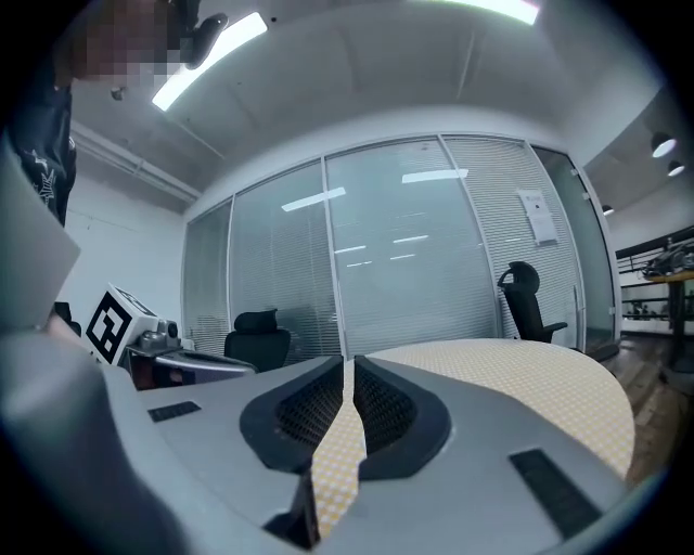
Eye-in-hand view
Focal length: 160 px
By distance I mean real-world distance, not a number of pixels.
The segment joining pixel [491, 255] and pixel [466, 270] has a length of nine inches.
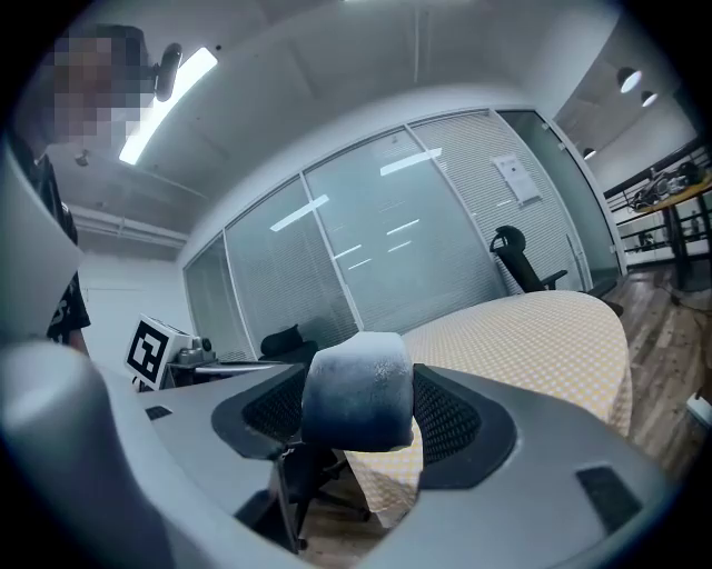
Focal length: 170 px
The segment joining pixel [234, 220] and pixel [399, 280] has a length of seventy inches.
